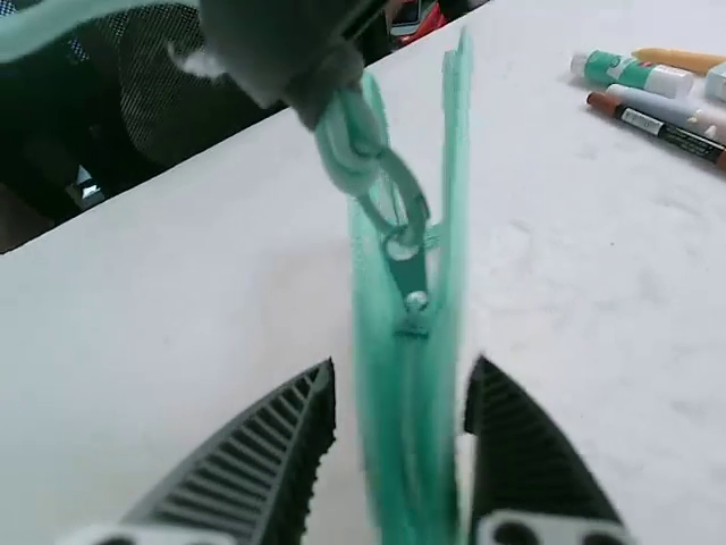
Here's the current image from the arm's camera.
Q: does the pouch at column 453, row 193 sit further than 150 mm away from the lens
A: yes
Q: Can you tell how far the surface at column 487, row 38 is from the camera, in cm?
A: 41 cm
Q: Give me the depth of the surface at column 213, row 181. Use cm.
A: 41 cm
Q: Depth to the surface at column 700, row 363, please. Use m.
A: 0.20 m
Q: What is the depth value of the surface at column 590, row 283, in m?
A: 0.24 m
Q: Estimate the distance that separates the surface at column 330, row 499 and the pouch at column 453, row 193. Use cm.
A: 18 cm
